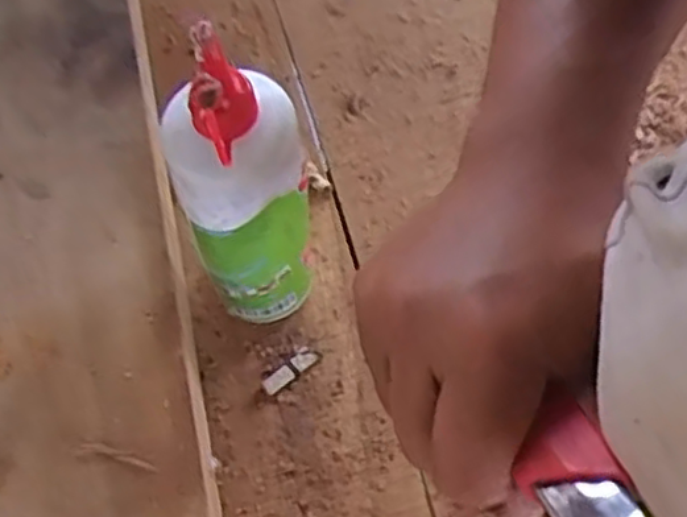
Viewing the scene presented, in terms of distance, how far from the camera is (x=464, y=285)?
0.796ft

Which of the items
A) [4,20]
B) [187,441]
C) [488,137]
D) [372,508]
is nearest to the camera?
[488,137]

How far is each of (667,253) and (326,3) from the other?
50.7cm

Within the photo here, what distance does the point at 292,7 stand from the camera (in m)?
0.660

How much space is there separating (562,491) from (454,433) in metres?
0.033

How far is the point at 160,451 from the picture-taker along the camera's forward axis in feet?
1.415

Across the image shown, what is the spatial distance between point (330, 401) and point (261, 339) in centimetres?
6.0

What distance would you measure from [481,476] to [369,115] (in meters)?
0.423

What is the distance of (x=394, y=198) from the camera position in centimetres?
59.3

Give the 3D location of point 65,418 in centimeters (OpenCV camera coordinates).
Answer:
(-14.6, 8.4, 43.7)

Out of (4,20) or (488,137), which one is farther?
(4,20)

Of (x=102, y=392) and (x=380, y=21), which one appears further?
(x=380, y=21)

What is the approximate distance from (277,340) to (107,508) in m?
0.161

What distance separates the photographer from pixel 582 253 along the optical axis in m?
0.254

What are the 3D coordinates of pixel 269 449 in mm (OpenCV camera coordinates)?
(-45, 116, 513)

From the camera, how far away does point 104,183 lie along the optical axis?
1.661 ft

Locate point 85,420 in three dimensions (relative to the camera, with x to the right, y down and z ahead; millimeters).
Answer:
(-136, 85, 438)

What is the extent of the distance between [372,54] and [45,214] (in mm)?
278

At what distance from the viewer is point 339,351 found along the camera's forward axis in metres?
0.541

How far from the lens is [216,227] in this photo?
1.389 feet

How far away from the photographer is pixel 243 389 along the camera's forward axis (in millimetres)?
529

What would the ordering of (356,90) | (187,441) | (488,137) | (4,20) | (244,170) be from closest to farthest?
(488,137), (244,170), (187,441), (4,20), (356,90)

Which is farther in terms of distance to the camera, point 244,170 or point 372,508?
point 372,508
